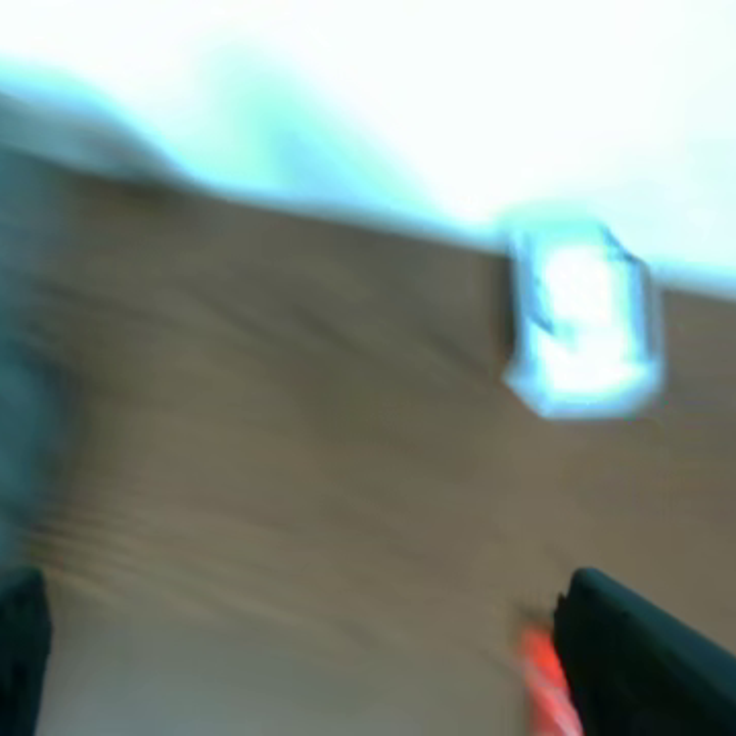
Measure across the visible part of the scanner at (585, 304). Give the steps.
Physical span ≈ 16.0 cm
Edges: (585, 219), (585, 418)
Apparent span = 418 − 219 = 199 px
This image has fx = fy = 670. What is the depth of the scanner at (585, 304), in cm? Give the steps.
Depth = focal length × physical span / apparent span = 670 × 16.0 / 199 = 53.9 cm
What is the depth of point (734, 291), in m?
0.60
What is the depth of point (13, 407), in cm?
48.5
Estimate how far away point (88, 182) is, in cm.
57.8
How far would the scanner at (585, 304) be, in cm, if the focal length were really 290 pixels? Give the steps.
Depth = focal length × physical span / apparent span = 290 × 16.0 / 199 = 23.3 cm
